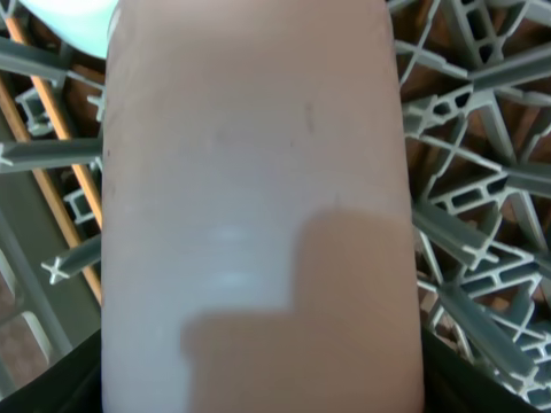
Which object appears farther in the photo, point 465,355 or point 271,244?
point 465,355

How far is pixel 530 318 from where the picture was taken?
227 mm

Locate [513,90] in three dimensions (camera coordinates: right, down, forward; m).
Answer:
(0.119, -0.059, 0.194)

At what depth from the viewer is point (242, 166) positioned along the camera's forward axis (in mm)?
64

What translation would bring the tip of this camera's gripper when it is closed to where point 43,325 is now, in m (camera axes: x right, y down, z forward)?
(-0.118, 0.030, 0.096)

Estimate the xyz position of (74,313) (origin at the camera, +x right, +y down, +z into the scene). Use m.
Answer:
(-0.119, 0.064, 0.212)

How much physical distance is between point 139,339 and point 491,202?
203 mm

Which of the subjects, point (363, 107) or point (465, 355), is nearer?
point (363, 107)

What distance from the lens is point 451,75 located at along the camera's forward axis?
7.90 inches

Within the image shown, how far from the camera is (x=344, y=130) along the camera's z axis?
7.0cm

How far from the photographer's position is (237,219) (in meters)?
0.063

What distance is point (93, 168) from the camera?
22.1 cm

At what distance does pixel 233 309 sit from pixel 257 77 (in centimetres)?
4.0

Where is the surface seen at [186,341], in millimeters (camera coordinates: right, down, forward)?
(-15, 22, 60)

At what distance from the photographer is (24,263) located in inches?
7.61

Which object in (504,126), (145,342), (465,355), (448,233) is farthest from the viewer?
(465,355)

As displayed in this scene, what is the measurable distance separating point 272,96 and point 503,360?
14.8cm

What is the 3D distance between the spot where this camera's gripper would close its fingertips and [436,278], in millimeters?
158

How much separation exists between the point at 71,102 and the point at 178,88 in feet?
0.655

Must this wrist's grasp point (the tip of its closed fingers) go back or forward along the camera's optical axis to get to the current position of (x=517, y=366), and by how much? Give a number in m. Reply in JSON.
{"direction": "forward", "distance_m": 0.051}

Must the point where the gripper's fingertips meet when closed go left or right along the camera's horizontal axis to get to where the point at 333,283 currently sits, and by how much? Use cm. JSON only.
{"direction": "right", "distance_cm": 1.7}

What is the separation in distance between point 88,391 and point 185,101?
63 millimetres

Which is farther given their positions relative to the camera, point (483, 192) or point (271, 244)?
point (483, 192)

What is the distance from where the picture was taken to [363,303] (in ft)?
0.218

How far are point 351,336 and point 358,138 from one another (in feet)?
0.117

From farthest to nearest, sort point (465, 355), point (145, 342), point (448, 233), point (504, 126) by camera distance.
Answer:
point (465, 355) > point (504, 126) > point (448, 233) > point (145, 342)

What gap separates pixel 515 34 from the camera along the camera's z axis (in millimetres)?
196
